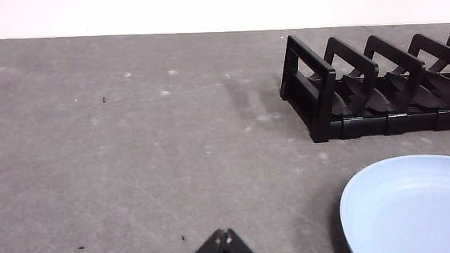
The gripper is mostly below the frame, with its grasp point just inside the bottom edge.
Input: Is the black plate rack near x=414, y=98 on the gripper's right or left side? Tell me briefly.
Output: Right, judging by the image.
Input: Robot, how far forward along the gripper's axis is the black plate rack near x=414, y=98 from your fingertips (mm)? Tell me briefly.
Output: 306 mm from the fingertips.
